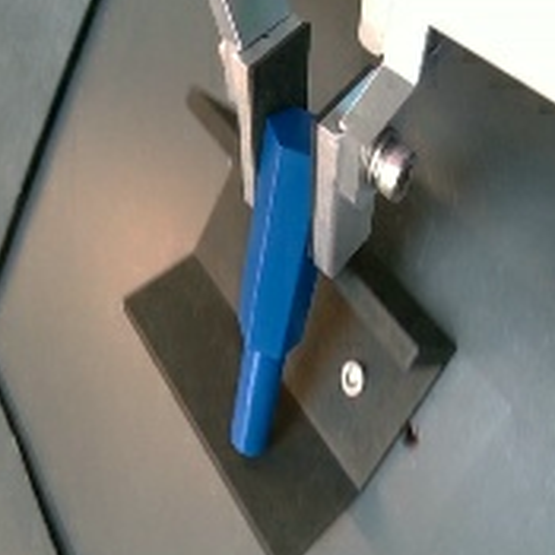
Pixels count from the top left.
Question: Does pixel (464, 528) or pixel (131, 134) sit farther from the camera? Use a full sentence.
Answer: Comparing pixel (131, 134) and pixel (464, 528), the more distant object is pixel (131, 134).

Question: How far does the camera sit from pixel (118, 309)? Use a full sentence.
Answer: The distance between the camera and pixel (118, 309) comes out to 292 mm.

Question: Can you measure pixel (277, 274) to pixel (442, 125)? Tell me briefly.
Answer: Pixel (277, 274) and pixel (442, 125) are 87 mm apart.

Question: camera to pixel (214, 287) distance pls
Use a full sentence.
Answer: Seen from the camera, pixel (214, 287) lies at a depth of 242 mm.

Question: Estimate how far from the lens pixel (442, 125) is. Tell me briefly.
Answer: The depth of pixel (442, 125) is 195 mm.

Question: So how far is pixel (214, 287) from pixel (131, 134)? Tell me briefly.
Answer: Straight-line distance, pixel (214, 287) to pixel (131, 134): 101 mm.

